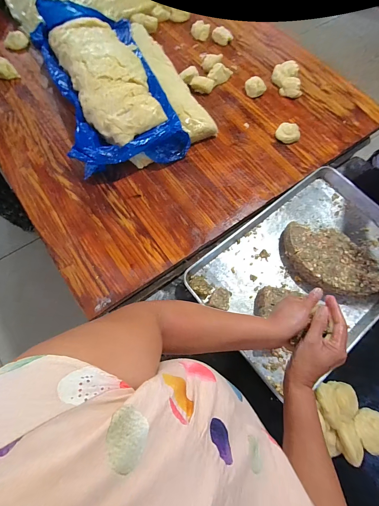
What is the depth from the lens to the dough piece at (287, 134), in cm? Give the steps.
Edge pixels: (274, 133), (300, 133)
True size across the view ≈ 8.6 cm
Size in pixels = 300 - 274 = 26 px
Focal length ≈ 250 px
Distance = focal length · true size / size in pixels = 250 · 8.6 / 26 = 82.7 cm
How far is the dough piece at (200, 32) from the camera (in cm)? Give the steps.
Edge pixels: (200, 20), (200, 41)
True size across the view ≈ 8.6 cm
Size in pixels = 41 - 20 = 21 px
Distance = focal length · true size / size in pixels = 250 · 8.6 / 21 = 102.4 cm
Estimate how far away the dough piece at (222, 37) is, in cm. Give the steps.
Edge pixels: (212, 29), (230, 43)
True size across the view ≈ 8.7 cm
Size in pixels = √((230 - 212)² + (43 - 29)²) = 23 px
Distance = focal length · true size / size in pixels = 250 · 8.7 / 23 = 94.6 cm
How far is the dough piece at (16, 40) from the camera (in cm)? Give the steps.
Edge pixels: (3, 42), (29, 42)
True size across the view ≈ 10.0 cm
Size in pixels = 29 - 3 = 26 px
Distance = focal length · true size / size in pixels = 250 · 10.0 / 26 = 96.2 cm
